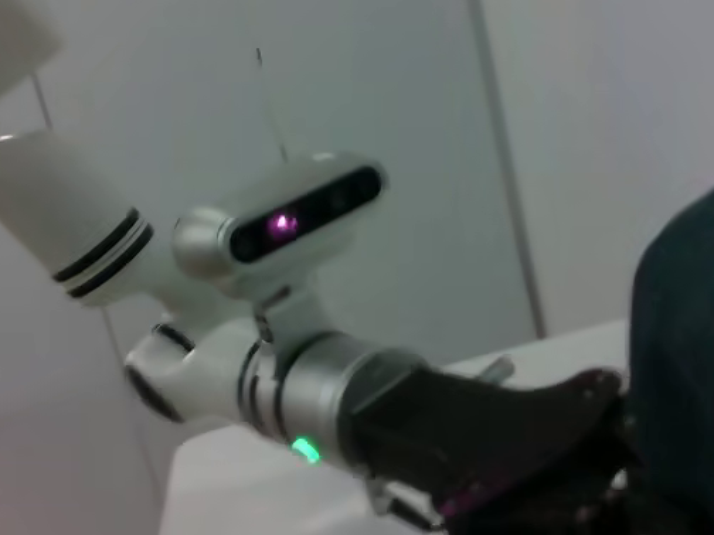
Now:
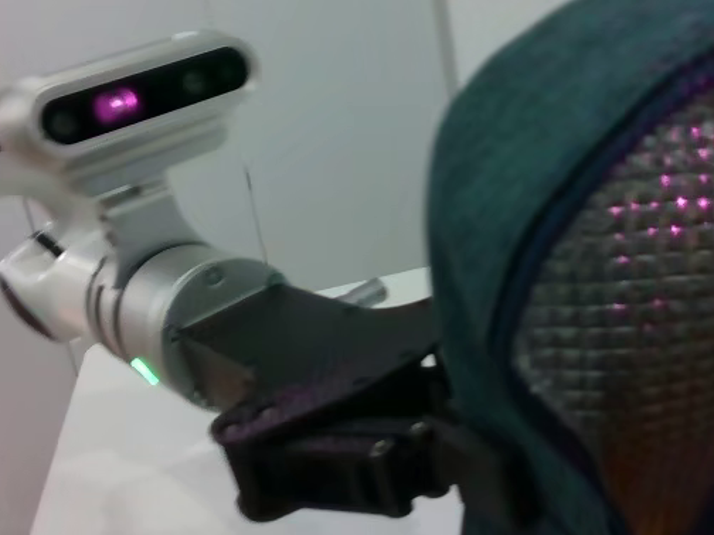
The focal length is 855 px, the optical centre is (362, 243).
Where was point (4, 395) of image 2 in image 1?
[98, 487]
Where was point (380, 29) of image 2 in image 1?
[442, 111]
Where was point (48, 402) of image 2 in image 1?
[139, 492]
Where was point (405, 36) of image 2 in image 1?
[467, 116]
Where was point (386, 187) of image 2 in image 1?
[457, 262]
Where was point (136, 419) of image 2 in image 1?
[247, 502]
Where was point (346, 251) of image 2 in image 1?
[422, 327]
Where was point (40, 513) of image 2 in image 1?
out of view
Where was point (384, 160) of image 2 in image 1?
[454, 236]
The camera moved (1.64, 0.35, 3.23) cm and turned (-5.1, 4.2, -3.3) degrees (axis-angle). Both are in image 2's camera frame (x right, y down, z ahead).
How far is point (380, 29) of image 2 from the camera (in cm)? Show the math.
Match in image 1: (442, 111)
Lens distortion: small
With the camera's turn undone = (442, 111) rotated by (5.1, -4.2, 3.3) degrees = (390, 36)
Parallax in x = 390 - 380 = 10 px
Pixels from centre = 390 - 362 = 28 px
Depth = (focal length * move right - pixels from centre * move ahead) / parallax = (855 * 1.64 - 28 * 3.23) / 10 = (1402.2 - 90.44) / 10 = 1311.76 / 10 = 131.2 cm
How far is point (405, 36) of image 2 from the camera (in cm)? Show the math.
Match in image 1: (467, 116)
Lens distortion: small
With the camera's turn undone = (467, 116) rotated by (5.1, -4.2, 3.3) degrees = (414, 43)
Parallax in x = 414 - 405 = 9 px, too small to triangulate
Depth by eye ~ 131.6 cm
